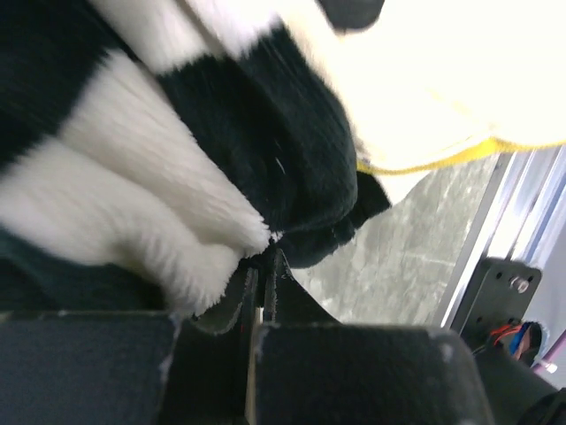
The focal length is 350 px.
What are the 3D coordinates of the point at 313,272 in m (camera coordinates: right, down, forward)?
(0.020, 0.036, 0.217)

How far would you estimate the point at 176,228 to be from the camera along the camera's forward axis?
0.11m

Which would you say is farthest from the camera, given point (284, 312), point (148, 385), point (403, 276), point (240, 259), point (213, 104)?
point (403, 276)

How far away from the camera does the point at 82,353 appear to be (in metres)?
0.03

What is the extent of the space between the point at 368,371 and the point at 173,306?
9.0 cm

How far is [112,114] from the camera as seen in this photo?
95 mm

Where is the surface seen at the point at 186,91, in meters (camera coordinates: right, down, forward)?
(-0.027, -0.035, 0.098)

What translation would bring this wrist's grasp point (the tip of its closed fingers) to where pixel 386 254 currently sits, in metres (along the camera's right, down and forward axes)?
(0.077, 0.009, 0.085)

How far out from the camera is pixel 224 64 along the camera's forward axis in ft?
0.31

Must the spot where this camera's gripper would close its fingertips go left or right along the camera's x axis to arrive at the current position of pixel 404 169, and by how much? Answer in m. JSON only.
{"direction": "right", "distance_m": 0.053}

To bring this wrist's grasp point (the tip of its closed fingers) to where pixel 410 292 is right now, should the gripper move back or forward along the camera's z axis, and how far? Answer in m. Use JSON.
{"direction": "forward", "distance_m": 0.106}

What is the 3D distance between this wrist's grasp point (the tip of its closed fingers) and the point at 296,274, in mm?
68

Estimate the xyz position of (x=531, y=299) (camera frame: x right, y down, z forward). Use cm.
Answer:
(21.7, 7.4, 29.7)

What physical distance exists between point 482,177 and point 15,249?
10.37 inches

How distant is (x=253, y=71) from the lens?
0.312 feet

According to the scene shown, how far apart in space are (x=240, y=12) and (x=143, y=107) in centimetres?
3.7

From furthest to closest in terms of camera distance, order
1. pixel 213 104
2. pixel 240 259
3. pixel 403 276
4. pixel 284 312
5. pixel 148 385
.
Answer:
pixel 403 276, pixel 240 259, pixel 213 104, pixel 284 312, pixel 148 385

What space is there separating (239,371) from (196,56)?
8.0 cm

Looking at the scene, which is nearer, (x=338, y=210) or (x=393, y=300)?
(x=338, y=210)

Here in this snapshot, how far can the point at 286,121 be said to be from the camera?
10.3 centimetres

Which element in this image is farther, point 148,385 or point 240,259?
point 240,259

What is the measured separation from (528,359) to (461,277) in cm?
15.1

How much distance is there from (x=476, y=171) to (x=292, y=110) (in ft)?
0.62

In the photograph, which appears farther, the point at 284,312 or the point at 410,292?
the point at 410,292

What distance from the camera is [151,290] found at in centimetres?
10.8

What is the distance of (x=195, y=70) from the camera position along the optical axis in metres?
0.10

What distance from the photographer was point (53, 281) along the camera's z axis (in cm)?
9.5
